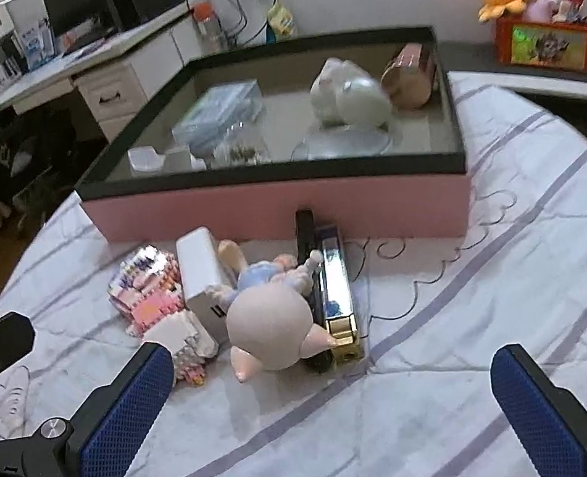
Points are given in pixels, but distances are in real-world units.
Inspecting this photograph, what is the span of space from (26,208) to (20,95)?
76.2 centimetres

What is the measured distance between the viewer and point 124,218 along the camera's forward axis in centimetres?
27.1

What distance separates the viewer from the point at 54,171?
1.694 m

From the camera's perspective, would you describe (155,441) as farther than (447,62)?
No

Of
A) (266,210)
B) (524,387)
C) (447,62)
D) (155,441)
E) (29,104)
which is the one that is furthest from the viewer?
(29,104)

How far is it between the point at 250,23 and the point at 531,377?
156.3cm

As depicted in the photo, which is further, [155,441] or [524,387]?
[155,441]

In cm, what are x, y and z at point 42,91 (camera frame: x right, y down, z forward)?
(-102.5, -58.3, 121.0)

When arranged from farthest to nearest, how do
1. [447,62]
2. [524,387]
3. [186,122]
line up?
[447,62], [186,122], [524,387]

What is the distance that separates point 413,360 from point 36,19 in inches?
98.56

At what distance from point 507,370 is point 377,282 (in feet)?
0.385

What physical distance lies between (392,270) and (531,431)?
13.9 cm

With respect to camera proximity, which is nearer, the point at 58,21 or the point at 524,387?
the point at 524,387

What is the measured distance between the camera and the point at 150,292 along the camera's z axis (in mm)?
205

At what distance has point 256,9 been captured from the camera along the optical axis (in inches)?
50.78

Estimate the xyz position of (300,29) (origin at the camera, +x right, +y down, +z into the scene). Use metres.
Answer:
(0.011, -0.807, 1.321)

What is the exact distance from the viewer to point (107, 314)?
241mm

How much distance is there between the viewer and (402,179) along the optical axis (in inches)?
7.56

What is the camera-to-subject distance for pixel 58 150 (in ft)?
5.422

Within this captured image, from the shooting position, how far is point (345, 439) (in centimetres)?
15.2

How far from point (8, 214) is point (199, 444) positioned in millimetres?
2651

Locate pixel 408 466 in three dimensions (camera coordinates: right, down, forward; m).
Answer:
(0.046, 0.096, 0.135)

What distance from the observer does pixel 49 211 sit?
1.813 metres
